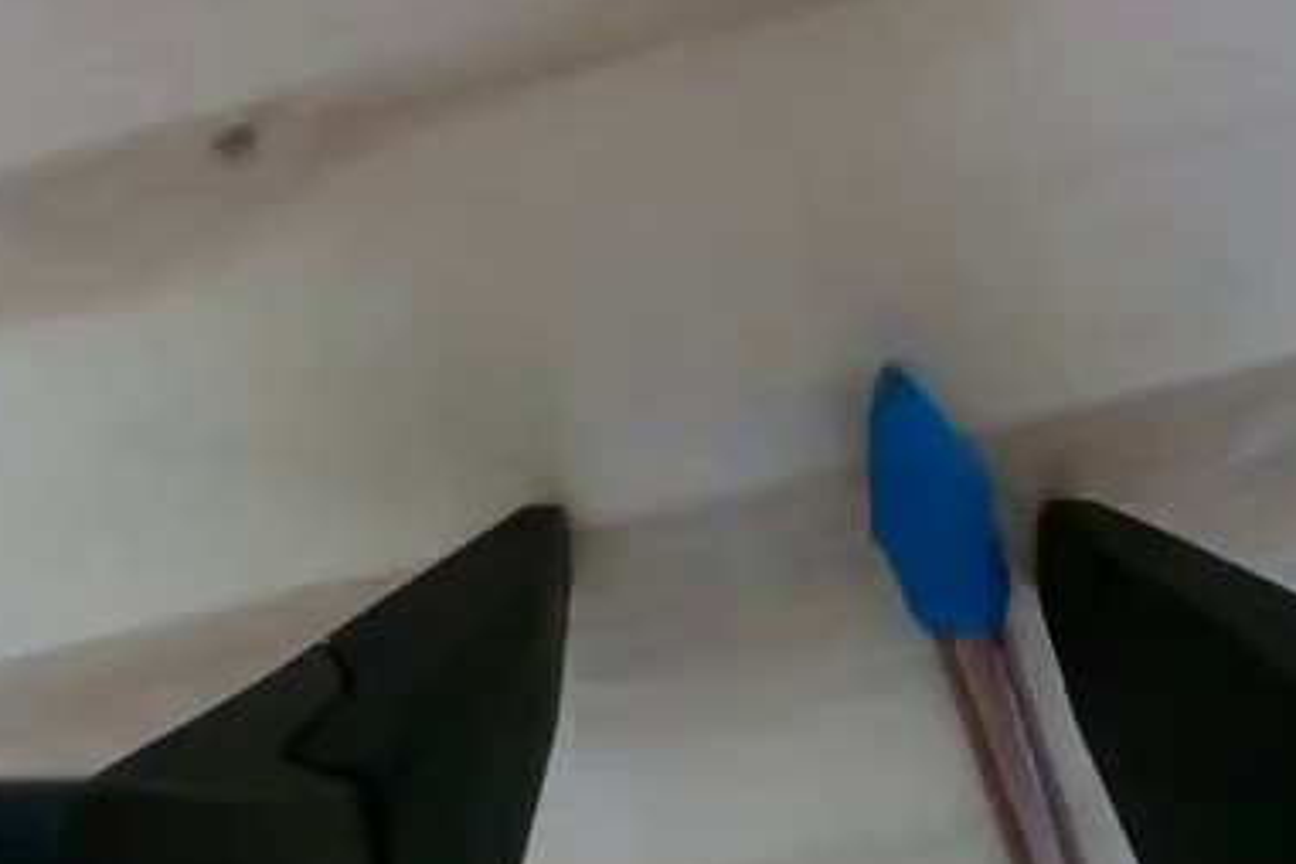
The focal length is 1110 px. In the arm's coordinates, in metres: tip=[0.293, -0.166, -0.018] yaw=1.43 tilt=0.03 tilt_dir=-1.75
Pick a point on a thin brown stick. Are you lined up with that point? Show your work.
Thin brown stick: at (943, 532)
Going straight down, the gripper lands at: (794, 529)
Gap right in the image ~ 0.014 m
Gap up in the image ~ 0.004 m
Image right, in the arm's axes = (cos(yaw), sin(yaw)) = (cos(1.43), sin(1.43)) = (0.140, 0.990)
Image up, in the arm's axes = (-sin(yaw), cos(yaw)) = (-0.990, 0.140)
Move = gap right * image right + gap up * image up = 0.014 * (0.140, 0.990) + 0.004 * (-0.990, 0.140) = (-0.002, 0.014) m
Target = tip + move = (0.293, -0.166) + (-0.002, 0.014) = (0.291, -0.152) m
Length of the move = sqrt((-0.002)**2 + 0.014**2) = 0.014 m
Lined up (within 0.02 m)? 0.014 < 0.02, so yes
